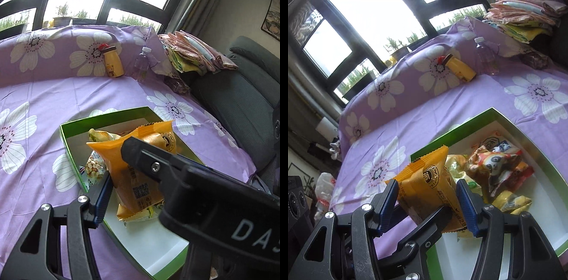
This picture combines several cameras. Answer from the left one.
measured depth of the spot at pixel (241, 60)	57.8 centimeters
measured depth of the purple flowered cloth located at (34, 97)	28.6 centimeters
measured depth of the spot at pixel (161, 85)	61.5 centimeters
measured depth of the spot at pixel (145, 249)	15.5 centimeters
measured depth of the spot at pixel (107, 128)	26.5 centimeters
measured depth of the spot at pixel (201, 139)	42.4 centimeters
